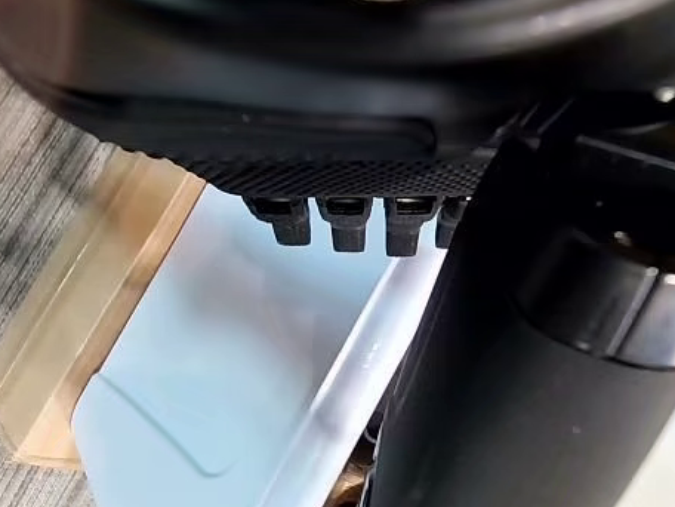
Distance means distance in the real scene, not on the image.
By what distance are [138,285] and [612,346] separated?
46.3 centimetres

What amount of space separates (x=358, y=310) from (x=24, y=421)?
1.256ft

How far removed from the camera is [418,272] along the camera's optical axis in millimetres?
249

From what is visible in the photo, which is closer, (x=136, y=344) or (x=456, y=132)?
(x=456, y=132)

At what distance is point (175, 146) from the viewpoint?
2.69 inches

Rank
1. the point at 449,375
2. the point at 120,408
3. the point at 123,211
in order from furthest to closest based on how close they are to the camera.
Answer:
the point at 123,211
the point at 120,408
the point at 449,375

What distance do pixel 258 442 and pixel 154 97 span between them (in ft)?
0.863

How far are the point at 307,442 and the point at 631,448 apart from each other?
0.219 metres

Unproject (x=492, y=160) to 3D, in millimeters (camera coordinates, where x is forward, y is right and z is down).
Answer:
(65, 23, -14)

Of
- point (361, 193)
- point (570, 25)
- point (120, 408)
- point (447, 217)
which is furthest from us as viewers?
point (120, 408)

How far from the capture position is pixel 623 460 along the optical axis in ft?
0.197

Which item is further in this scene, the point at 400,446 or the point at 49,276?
the point at 49,276

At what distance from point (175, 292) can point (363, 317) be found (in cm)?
22.0

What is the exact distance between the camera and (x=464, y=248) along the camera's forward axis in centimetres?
6.5

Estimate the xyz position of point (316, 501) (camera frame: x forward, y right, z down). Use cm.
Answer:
(23.1, -1.1, 13.2)

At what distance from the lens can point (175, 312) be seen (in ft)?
1.327

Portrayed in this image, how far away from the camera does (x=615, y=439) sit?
58 mm

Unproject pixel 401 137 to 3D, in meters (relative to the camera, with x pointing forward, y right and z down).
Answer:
(0.062, 0.009, -0.016)

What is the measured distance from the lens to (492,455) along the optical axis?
0.213 feet

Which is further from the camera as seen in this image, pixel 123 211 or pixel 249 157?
pixel 123 211

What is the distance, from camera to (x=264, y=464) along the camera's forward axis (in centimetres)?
26.9

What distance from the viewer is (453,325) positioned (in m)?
0.065

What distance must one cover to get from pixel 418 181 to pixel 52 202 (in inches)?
21.43
